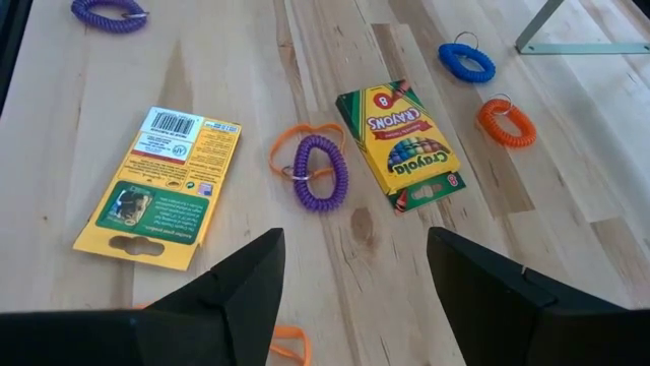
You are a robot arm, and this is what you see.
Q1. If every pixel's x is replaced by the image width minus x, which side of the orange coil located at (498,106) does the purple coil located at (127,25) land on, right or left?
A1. right

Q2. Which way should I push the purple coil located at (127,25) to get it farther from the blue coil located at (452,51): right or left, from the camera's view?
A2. left

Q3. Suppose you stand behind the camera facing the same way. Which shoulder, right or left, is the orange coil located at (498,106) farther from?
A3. left

